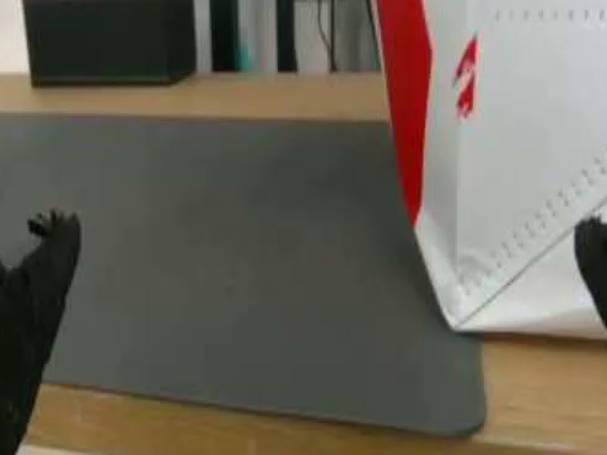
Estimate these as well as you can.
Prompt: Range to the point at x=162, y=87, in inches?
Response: About 31 in.

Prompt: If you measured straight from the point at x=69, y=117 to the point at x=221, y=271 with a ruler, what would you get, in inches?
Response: About 16 in.

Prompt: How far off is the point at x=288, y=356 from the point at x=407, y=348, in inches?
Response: About 2 in.

